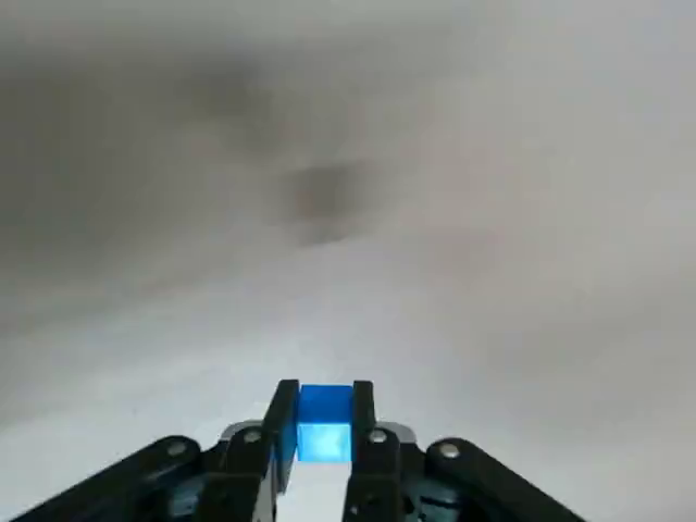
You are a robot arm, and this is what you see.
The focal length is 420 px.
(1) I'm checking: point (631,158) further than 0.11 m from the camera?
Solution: Yes
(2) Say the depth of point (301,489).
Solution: 26.6 cm
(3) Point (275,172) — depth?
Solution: 17.7 cm
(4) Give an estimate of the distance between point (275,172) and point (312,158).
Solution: 1.7 cm
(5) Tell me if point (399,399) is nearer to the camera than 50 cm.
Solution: Yes
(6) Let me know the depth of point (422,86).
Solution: 17.0 cm
